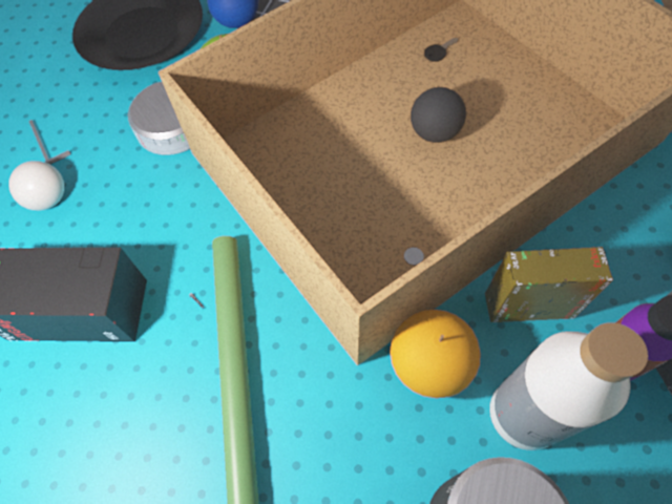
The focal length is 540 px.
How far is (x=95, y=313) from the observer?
0.430 m

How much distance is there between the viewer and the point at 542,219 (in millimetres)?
502

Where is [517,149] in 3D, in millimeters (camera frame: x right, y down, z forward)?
(190, -108, 577)

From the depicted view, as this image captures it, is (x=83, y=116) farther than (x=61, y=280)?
Yes

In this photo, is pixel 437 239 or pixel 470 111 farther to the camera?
pixel 470 111

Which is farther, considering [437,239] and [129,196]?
[129,196]

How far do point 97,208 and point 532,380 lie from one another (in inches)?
17.90

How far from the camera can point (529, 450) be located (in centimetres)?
44.1

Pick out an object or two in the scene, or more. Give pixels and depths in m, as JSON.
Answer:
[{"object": "hex key", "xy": [43, 146], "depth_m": 0.598}, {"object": "plate", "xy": [134, 32], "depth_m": 0.684}, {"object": "ball", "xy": [36, 185], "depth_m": 0.524}, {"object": "coin", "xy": [414, 256], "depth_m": 0.519}]

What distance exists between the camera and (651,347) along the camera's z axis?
15.81 inches

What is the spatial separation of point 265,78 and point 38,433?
0.407 m

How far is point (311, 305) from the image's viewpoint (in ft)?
1.638

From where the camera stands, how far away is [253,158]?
0.583m

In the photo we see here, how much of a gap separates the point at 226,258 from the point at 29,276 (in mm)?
169

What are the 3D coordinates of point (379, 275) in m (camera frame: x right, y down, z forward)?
(0.041, 0.022, 0.513)

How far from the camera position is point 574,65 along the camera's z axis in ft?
1.994

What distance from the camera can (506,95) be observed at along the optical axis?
0.613 meters

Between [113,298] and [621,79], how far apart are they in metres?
0.542
